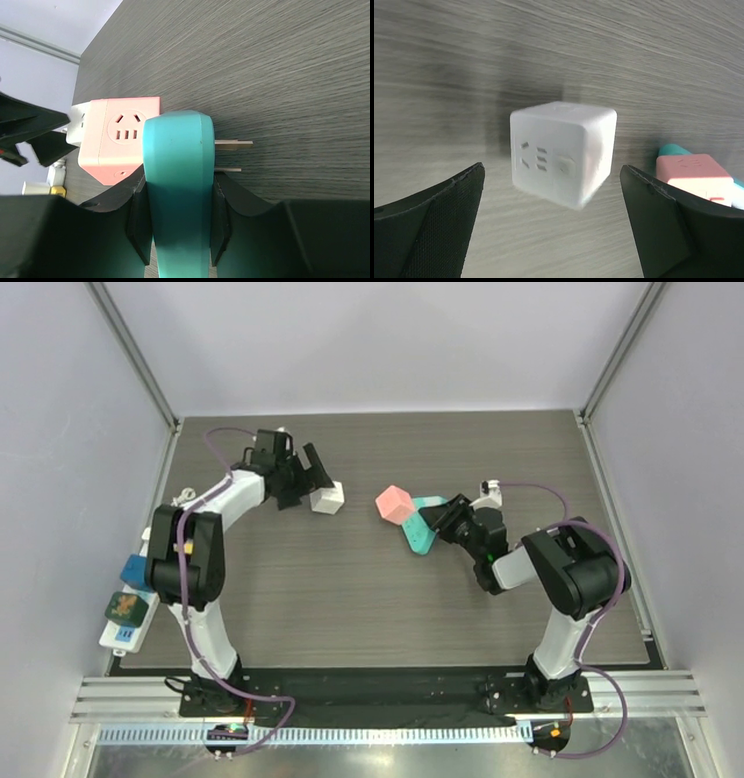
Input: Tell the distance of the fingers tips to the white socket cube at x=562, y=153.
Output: 1.7 cm
